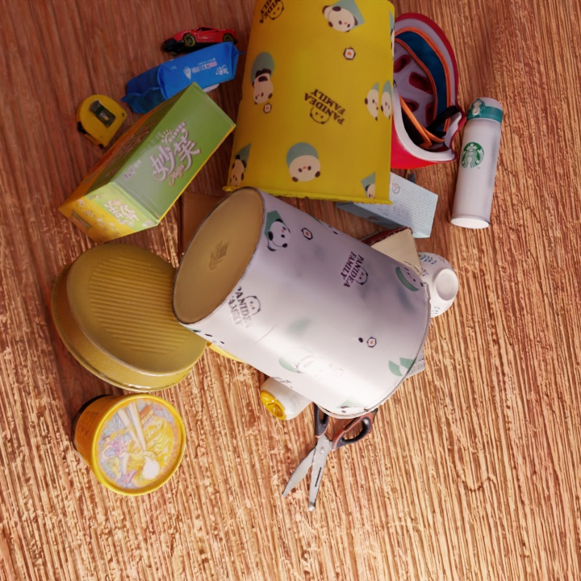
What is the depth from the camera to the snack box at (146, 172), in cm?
87.1
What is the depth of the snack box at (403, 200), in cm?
119.4
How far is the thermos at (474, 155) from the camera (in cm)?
130.3
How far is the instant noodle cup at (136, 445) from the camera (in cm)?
90.7
